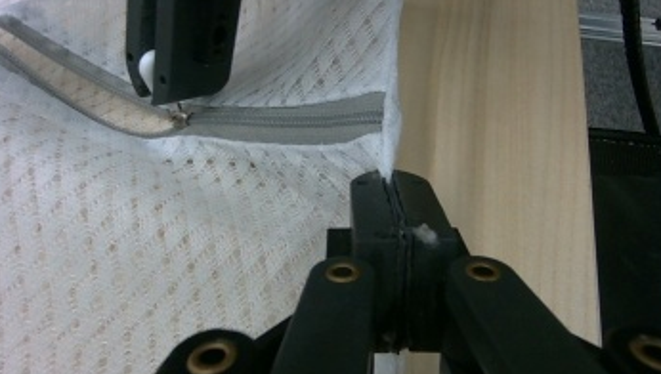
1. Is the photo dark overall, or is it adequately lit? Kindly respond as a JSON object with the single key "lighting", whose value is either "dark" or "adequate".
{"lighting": "adequate"}
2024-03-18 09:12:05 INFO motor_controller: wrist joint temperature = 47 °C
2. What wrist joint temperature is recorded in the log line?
The recorded wrist joint temperature is 47 °C.
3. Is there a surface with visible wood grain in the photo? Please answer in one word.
Yes
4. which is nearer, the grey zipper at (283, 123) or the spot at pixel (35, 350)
The spot at pixel (35, 350).
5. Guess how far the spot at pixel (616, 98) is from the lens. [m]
1.070 metres.
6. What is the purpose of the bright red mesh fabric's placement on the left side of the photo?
The mesh fabric is white, not red.
